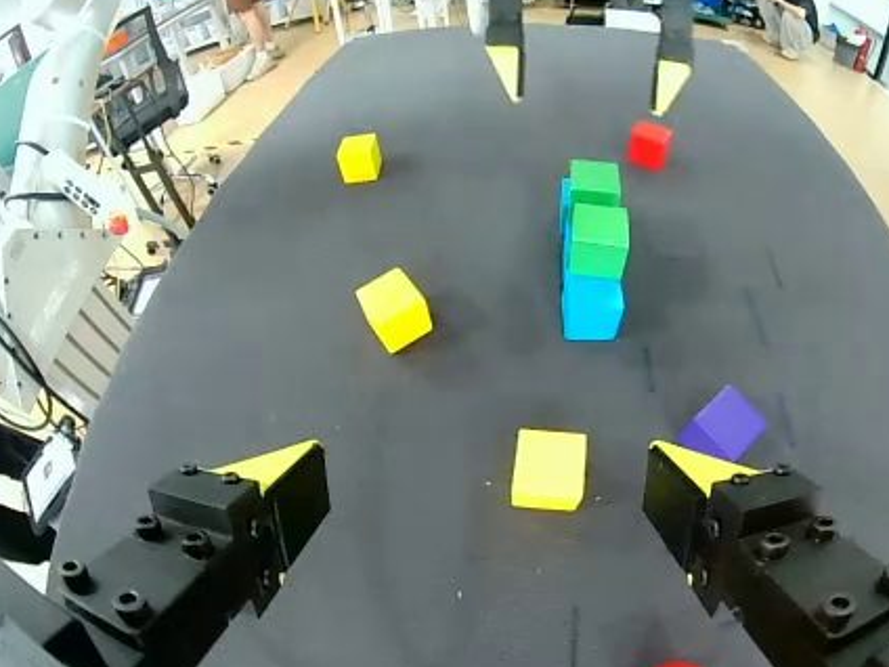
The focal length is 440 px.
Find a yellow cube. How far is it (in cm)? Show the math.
Location: (393, 303)
Opposite edges: (377, 277), (414, 341)
Span in the image = √((414 - 377)² + (341 - 277)²) = 74 px
True span ≈ 4.2 cm
Depth = focal length × true span / span in the image = 440 × 4.2 / 74 = 25.0 cm
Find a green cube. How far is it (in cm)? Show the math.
Location: (598, 254)
Opposite edges: (594, 275), (603, 206)
Span in the image = √((603 - 594)² + (275 - 206)²) = 70 px
True span ≈ 3.8 cm
Depth = focal length × true span / span in the image = 440 × 3.8 / 70 = 23.9 cm
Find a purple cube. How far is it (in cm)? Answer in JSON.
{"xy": [728, 424], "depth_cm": 18.4}
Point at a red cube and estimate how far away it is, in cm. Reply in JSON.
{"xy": [648, 145], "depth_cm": 34.7}
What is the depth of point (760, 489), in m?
0.063
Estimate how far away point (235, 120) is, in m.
2.153
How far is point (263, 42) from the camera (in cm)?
255.9
